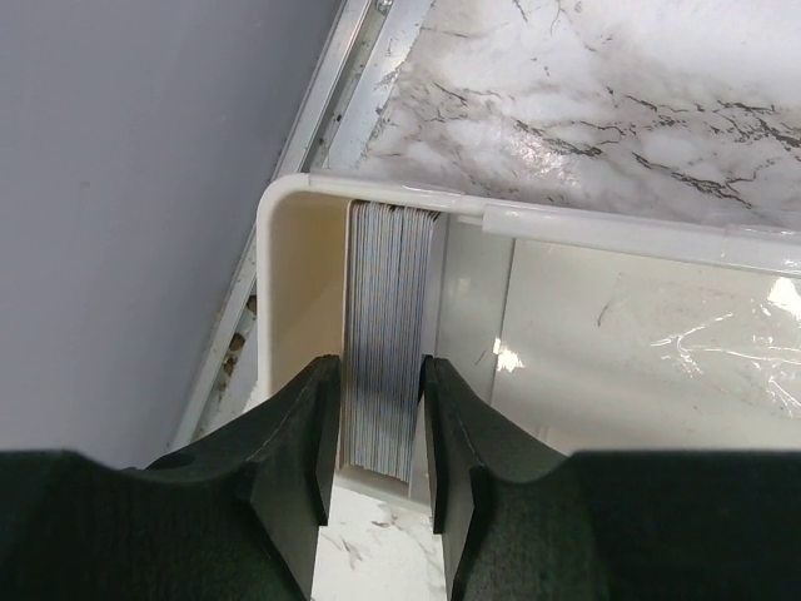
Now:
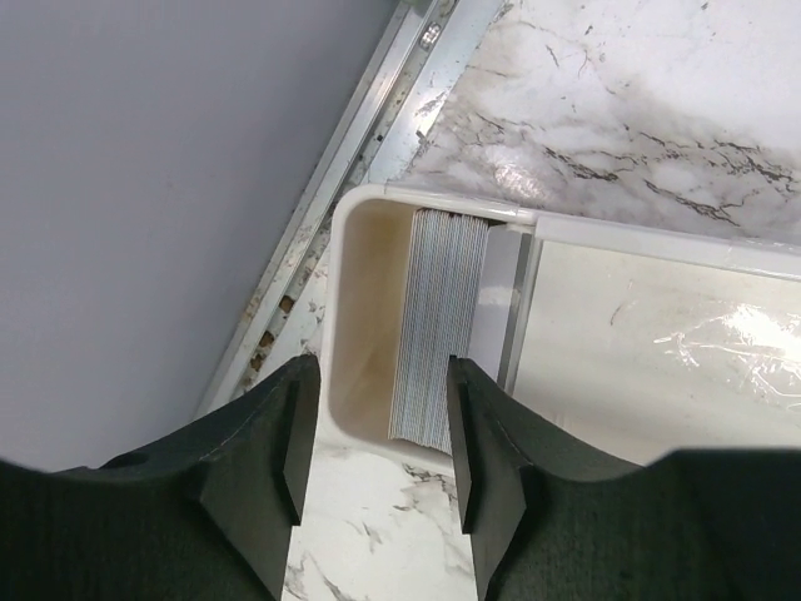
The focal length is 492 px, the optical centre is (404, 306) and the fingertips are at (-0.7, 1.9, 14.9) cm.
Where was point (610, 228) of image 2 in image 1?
[572, 218]
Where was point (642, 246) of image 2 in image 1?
[615, 237]
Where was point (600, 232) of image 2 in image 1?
[559, 223]
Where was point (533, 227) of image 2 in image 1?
[481, 218]
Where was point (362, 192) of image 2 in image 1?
[285, 184]
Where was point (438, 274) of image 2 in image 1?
[380, 276]
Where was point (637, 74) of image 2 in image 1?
[621, 24]
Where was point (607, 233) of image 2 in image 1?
[569, 224]
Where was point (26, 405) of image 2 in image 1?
out of view
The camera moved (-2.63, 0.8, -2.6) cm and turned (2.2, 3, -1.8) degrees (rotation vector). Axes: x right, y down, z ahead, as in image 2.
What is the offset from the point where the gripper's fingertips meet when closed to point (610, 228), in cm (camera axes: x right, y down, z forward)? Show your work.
Same point in image 1: (572, 218)
Lens distortion: small
Without the rotation = (572, 218) rotated by (-2.2, -3, 1.8) degrees = (545, 243)
Disparity in x = 545 - 610 = -65 px
Pixels from centre = 545 - 404 = 141 px
Depth = (focal length * move right - pixels from centre * move ahead) / disparity = (492 * (-2.63) - 141 * (-2.6)) / (-65) = (-1293.96 - (-366.6)) / (-65) = -927.36 / (-65) = 14.3 cm
Right of the camera = (x - centre x) * depth / focal length = (610 - 404) * 14.3 / 492 = 6.0 cm
Down from the camera = (y - centre y) * depth / focal length = (228 - 306) * 14.3 / 492 = -2.3 cm
Offset = (right, down, depth) - fingertips = (6.0, -2.3, 14.3) - (-0.7, 1.9, 14.9) = (6.7, -4.2, -0.6) cm
Between the fingers? no
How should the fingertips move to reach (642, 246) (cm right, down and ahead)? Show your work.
Same point in image 1: (615, 237)
Lens distortion: small
Without the rotation = (615, 237) rotated by (-2.2, -3, 1.8) degrees = (586, 263)
Disparity in x = 586 - 642 = -56 px
Pixels from centre = 586 - 404 = 182 px
Depth = (focal length * move right - pixels from centre * move ahead) / disparity = (492 * (-2.63) - 182 * (-2.6)) / (-56) = (-1293.96 - (-473.2)) / (-56) = -820.76 / (-56) = 14.7 cm
Right of the camera = (x - centre x) * depth / focal length = (642 - 404) * 14.7 / 492 = 7.1 cm
Down from the camera = (y - centre y) * depth / focal length = (246 - 306) * 14.7 / 492 = -1.8 cm
Offset = (right, down, depth) - fingertips = (7.1, -1.8, 14.7) - (-0.7, 1.9, 14.9) = (7.8, -3.7, -0.2) cm
Between the fingers? no
